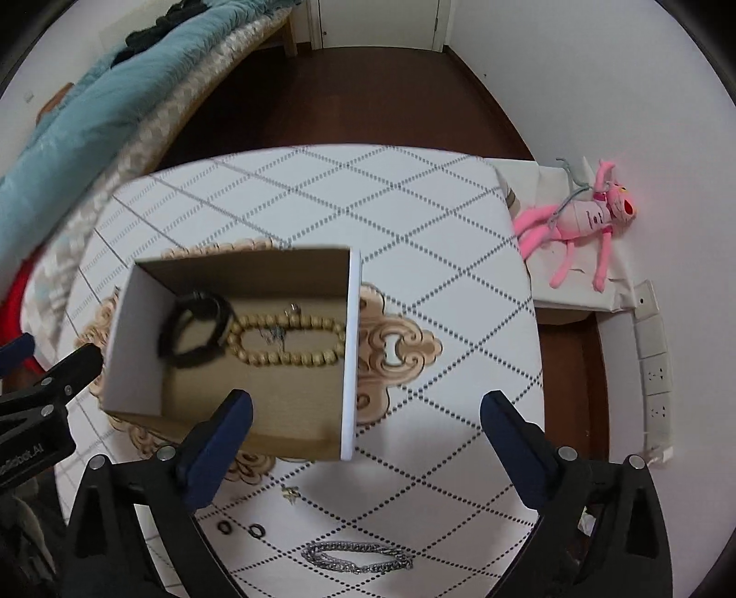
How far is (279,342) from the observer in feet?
0.695

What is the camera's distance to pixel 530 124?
2.509 ft

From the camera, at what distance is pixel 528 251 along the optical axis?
0.520 m

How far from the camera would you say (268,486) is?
180 millimetres

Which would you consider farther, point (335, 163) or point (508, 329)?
point (335, 163)

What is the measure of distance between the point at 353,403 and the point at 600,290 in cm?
66.5

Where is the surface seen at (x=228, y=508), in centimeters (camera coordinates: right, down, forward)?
(-11.1, 15.8, 16.9)

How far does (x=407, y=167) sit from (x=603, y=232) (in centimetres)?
55.6

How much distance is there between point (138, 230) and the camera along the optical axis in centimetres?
25.7

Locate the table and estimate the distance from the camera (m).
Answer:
[436,221], 0.256 m

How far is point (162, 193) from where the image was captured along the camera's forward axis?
0.276m

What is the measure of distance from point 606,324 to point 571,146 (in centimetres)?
54.1

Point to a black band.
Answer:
(195, 329)

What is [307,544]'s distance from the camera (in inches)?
6.38

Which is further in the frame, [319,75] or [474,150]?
[319,75]

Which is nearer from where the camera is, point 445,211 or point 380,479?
point 380,479

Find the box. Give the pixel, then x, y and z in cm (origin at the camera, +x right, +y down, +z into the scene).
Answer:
(138, 330), at (-17.8, 1.4, 17.0)

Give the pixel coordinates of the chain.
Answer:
(356, 557)

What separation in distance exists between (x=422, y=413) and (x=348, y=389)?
90mm

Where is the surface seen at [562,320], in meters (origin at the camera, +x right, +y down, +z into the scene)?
(0.488, 0.019, 0.583)

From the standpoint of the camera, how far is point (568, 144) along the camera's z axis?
1.951 ft
